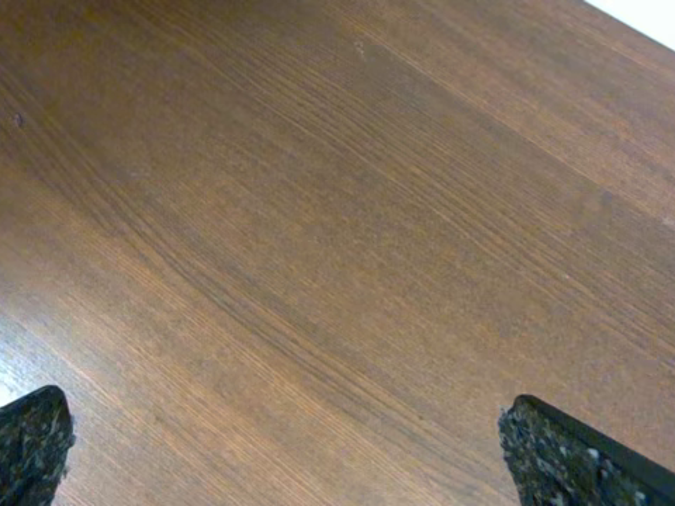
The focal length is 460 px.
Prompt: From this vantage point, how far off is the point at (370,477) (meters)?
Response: 0.343 meters

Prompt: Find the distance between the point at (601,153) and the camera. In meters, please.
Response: 0.406 meters

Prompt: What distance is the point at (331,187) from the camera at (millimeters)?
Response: 385 millimeters

